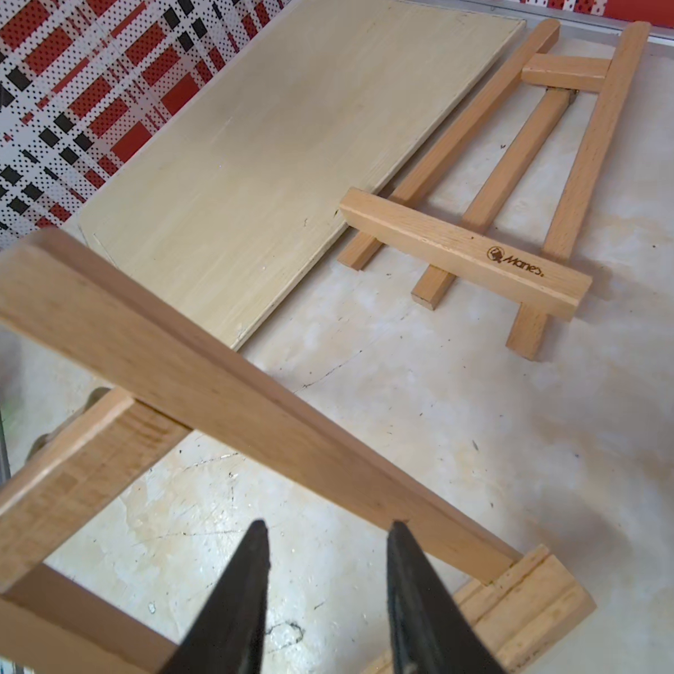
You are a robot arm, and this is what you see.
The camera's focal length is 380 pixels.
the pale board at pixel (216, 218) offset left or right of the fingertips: 123 millimeters left
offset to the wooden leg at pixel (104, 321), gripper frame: 46 millimeters left, 54 millimeters up, 9 millimeters forward
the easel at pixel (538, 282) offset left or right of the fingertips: 136 millimeters right
